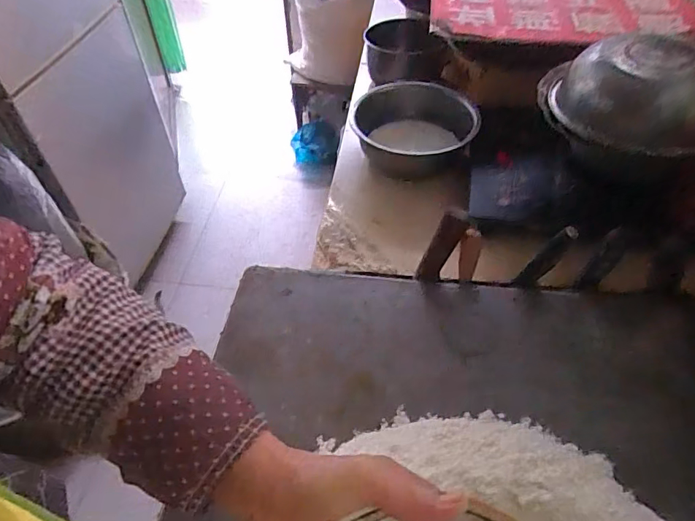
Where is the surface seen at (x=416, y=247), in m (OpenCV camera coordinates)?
(0.097, -0.019, 0.699)

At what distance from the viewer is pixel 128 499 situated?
43.60 inches

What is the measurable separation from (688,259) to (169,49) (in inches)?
99.32

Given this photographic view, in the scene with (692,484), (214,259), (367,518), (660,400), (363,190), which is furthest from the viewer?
(214,259)

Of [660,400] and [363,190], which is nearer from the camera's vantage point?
[660,400]

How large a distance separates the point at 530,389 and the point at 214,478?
0.377 m

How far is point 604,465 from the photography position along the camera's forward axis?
1.612ft

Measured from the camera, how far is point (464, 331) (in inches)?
24.02

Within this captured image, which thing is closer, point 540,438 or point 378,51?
point 540,438

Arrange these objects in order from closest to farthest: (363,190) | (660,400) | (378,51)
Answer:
(660,400), (363,190), (378,51)

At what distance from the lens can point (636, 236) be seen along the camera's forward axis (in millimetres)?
588

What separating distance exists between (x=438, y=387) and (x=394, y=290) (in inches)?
5.70

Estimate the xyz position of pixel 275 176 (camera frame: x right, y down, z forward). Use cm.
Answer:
(-32.6, -37.9, 225.9)

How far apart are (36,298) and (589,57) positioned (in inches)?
27.03

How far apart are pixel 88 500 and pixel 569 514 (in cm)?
105.1

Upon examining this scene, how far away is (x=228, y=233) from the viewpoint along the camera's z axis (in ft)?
6.588

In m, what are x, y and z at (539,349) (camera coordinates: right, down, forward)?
(0.228, 0.105, 0.592)

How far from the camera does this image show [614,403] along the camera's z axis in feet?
1.780

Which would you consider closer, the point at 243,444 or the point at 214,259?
the point at 243,444

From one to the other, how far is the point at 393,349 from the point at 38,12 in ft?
4.766

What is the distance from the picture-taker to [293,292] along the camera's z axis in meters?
0.652

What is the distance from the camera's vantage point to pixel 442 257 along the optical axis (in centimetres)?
64.8

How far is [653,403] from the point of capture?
0.542 meters
